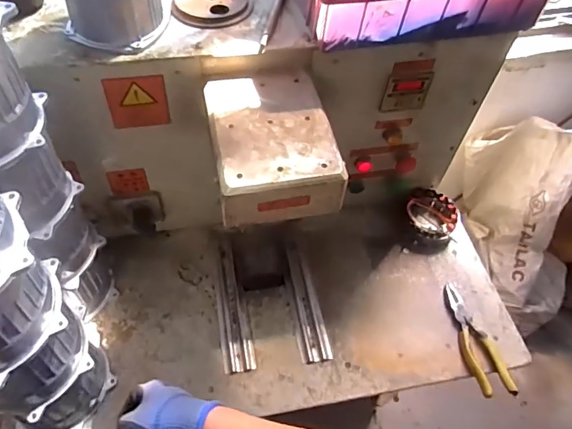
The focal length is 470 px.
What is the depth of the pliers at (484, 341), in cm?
80.8
